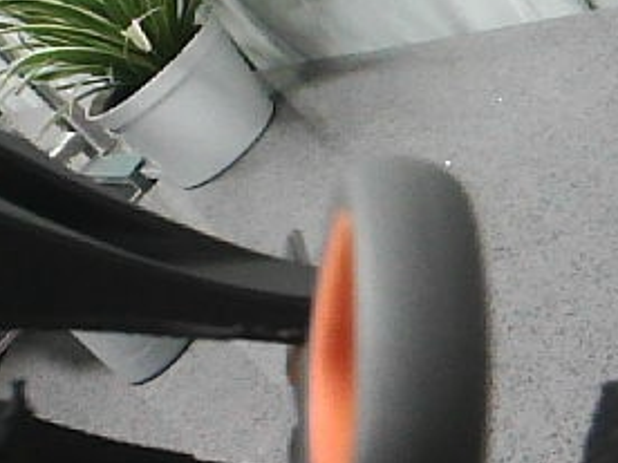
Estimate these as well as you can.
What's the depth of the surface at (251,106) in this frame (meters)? The camera sees the surface at (251,106) at a depth of 1.197 meters.
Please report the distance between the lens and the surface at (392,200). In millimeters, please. The camera sees the surface at (392,200) at a depth of 106 millimeters.
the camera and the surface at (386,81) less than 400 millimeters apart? No
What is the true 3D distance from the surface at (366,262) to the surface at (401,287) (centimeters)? The 3D distance between the surface at (366,262) and the surface at (401,287) comes to 0.5 centimeters.
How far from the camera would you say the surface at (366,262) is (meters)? The estimated depth of the surface at (366,262) from the camera is 0.097 meters.
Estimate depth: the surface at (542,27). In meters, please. The camera is separated from the surface at (542,27) by 0.909 meters.
